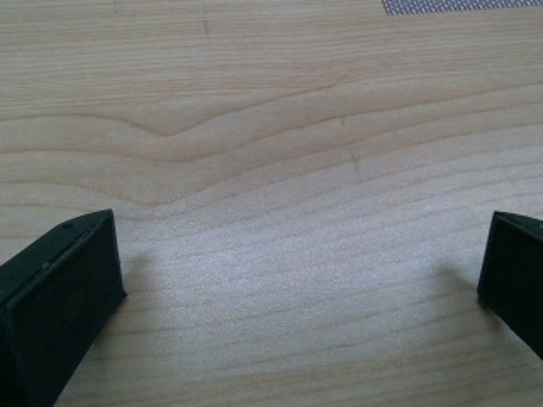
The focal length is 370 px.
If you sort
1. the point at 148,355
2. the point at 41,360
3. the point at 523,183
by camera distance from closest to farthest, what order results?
the point at 41,360 → the point at 148,355 → the point at 523,183

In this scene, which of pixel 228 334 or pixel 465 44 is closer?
pixel 228 334

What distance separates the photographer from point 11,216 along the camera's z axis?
11.2 centimetres

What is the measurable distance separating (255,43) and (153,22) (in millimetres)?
44

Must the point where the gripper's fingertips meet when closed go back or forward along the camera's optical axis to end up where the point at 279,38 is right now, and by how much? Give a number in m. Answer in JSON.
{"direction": "forward", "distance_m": 0.037}

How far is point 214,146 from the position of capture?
0.13m

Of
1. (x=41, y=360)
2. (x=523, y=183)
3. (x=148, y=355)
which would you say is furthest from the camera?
(x=523, y=183)

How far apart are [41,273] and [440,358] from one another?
9.7 centimetres

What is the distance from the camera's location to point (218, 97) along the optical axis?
135 millimetres

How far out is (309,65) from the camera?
14.4cm

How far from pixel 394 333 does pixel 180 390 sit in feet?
0.19

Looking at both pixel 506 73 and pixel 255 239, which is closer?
pixel 255 239

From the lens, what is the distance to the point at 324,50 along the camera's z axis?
0.483 ft

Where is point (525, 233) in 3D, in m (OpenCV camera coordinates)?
(0.052, 0.006, 0.076)

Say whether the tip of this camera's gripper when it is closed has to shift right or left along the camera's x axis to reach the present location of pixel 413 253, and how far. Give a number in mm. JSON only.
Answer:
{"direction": "right", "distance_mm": 34}

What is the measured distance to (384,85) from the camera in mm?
140

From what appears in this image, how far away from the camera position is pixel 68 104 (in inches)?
5.21

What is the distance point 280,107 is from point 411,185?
0.05 m

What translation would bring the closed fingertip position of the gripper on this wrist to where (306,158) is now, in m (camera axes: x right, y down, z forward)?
(0.003, -0.022, 0.012)

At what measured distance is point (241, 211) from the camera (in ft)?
0.38

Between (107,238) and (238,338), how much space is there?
4.4cm

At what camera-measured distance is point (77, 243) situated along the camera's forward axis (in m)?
0.07

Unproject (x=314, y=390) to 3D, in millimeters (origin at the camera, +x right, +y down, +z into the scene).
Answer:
(11, 48, 94)

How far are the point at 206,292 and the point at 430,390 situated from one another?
2.54 inches

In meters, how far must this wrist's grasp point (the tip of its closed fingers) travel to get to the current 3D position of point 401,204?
0.03

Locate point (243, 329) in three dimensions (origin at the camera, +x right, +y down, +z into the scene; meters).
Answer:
(-0.008, 0.035, 0.100)

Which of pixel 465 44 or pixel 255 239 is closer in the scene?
pixel 255 239
